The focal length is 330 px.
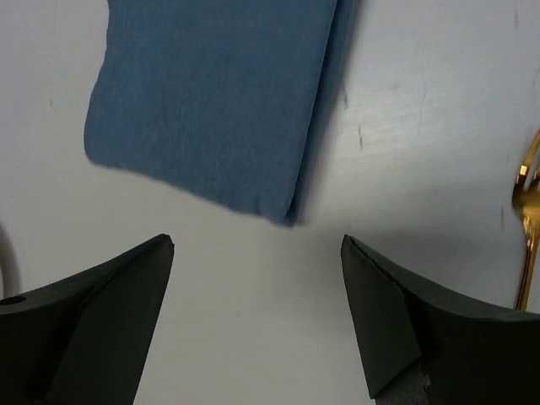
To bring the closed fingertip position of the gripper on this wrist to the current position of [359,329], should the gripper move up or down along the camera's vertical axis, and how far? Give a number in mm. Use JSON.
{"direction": "down", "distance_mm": 29}

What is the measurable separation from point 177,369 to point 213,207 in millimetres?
177

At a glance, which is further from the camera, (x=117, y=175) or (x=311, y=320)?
(x=117, y=175)

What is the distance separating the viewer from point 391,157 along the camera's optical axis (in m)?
0.226

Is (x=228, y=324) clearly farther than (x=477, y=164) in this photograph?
Yes

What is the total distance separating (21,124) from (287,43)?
1.120ft

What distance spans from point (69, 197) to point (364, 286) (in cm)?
35.6

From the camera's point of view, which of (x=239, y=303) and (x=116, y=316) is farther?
(x=239, y=303)

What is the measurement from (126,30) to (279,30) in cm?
14.2

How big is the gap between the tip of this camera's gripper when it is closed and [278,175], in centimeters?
9.6

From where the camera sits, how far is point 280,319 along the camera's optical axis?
277 mm

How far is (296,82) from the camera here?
221mm

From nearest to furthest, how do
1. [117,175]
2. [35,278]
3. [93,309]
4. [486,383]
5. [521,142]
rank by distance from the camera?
[486,383] → [93,309] → [521,142] → [117,175] → [35,278]

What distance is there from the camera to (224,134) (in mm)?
246

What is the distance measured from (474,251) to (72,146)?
1.252ft

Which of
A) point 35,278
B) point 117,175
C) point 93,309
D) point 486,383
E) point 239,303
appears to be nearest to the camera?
point 486,383

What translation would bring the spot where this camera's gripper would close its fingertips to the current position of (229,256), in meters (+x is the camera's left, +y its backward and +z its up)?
(0.029, -0.139, -0.026)

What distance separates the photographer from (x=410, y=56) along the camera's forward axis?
213mm

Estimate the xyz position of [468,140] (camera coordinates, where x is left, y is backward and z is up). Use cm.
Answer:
(-12.5, -20.6, 4.2)

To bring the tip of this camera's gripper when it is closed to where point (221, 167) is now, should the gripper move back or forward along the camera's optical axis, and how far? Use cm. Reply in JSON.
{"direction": "forward", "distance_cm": 10.1}

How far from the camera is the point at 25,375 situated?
63 mm

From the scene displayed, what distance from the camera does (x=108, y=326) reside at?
0.091 meters

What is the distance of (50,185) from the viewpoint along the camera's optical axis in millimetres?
372

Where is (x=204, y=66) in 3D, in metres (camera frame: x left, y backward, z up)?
(0.049, -0.246, 0.106)

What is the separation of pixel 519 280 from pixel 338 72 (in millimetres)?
179

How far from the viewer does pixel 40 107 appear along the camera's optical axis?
1.191ft

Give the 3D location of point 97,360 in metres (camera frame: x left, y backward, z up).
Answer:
(0.045, -0.086, -0.040)
